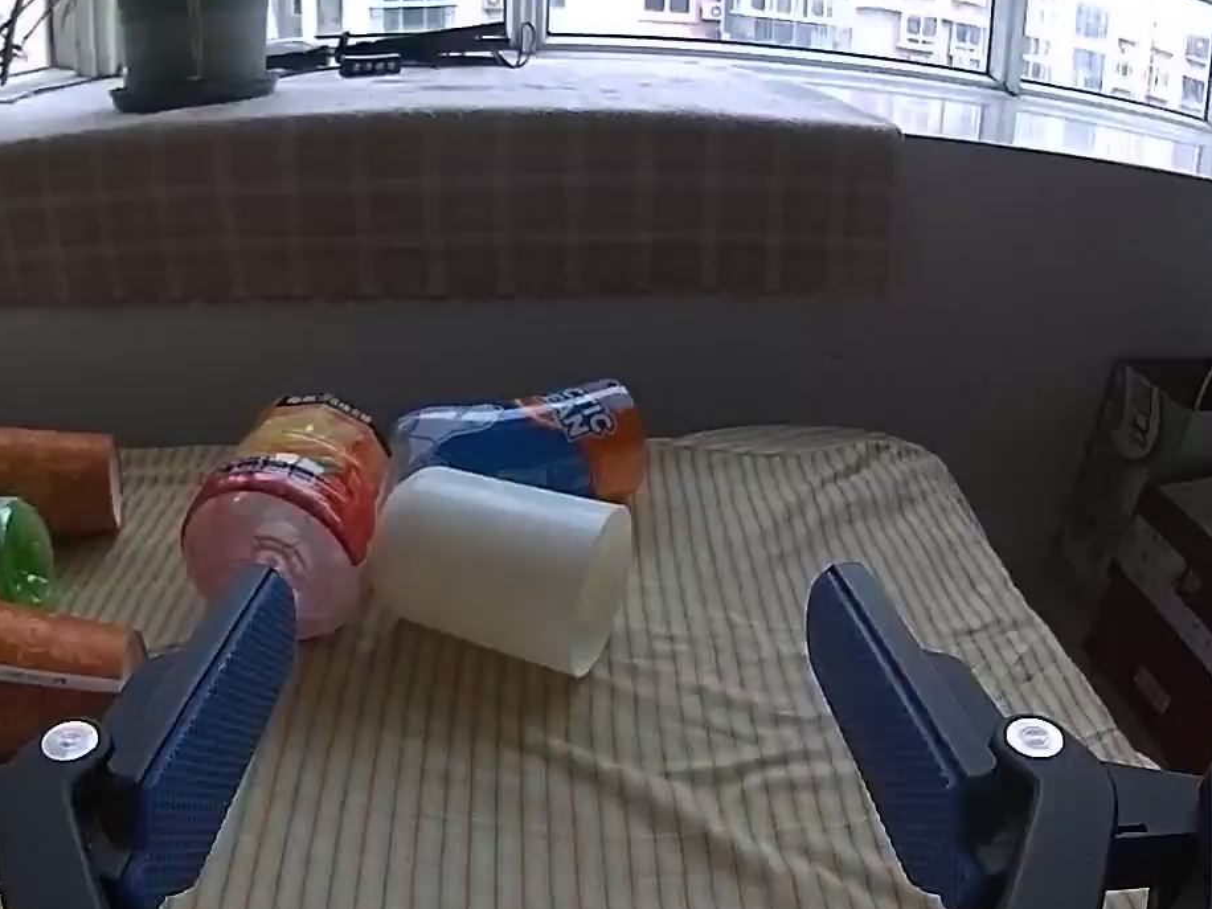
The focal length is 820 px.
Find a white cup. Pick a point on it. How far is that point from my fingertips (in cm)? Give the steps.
Where the fingertips would meet: at (559, 583), depth ≈ 12.9 cm
White cup: at (504, 566), depth ≈ 30.7 cm
Forward = object depth − fingertip depth = 30.7 − 12.9 = 17.8 cm
Right of the fingertips ≈ -2.0 cm
Down from the fingertips ≈ 4.4 cm
Total distance = √(forward² + right² + down²) = √(17.8² + (-2.0)² + 4.4²) = 18.4 cm
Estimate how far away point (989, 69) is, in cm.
130.9
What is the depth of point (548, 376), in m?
0.59
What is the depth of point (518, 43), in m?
0.88
